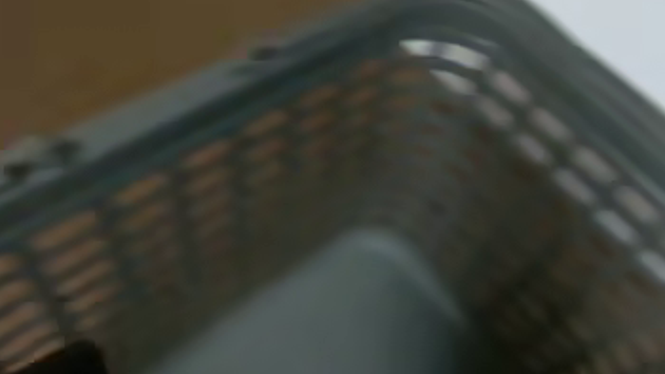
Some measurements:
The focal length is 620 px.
<question>Which of the basket at pixel column 608, row 224 and the spot at pixel column 219, row 112 is at the greater distance from the camera?</question>
<answer>basket at pixel column 608, row 224</answer>
<question>Measure how far the spot at pixel column 314, row 245 and the basket at pixel column 608, row 224 are from each other. (in centimetres) Just the number.</question>
<answer>23.2</answer>
<question>How far back from the lens is the spot at pixel column 380, row 124 (centimetres)? Just the number.</question>
<answer>42.7</answer>
